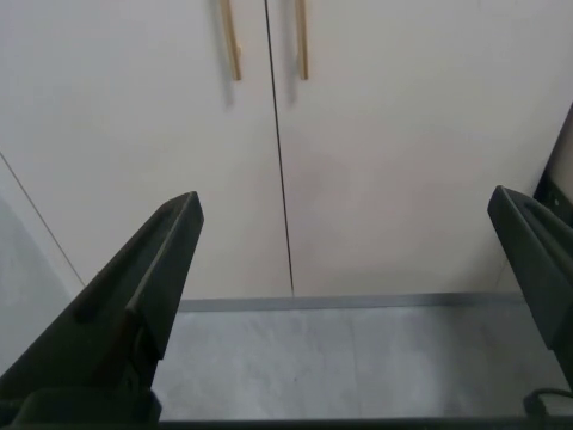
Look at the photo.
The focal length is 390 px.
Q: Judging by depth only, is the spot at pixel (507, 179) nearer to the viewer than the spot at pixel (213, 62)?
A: No.
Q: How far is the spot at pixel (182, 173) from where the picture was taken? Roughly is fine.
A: 23 inches.
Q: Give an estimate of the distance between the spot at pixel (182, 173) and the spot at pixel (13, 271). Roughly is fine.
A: 13 inches.
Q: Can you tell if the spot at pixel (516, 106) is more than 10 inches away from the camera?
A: Yes.
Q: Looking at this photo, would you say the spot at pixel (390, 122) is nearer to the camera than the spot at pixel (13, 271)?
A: Yes.
